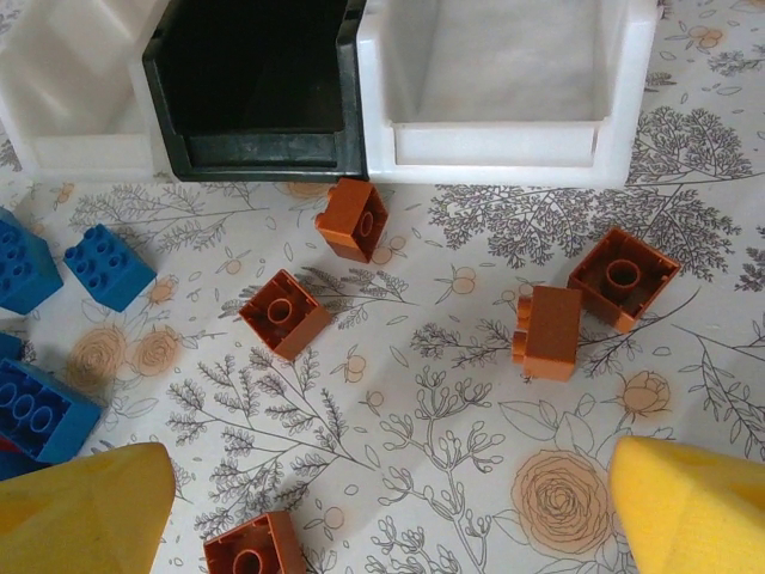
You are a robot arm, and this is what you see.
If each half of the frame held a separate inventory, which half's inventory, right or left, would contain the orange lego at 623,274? Right
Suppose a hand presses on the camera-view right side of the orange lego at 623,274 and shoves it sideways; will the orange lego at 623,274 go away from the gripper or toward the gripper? Toward the gripper
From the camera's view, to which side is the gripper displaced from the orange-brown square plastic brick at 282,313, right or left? Right
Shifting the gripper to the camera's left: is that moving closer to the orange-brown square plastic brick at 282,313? Yes
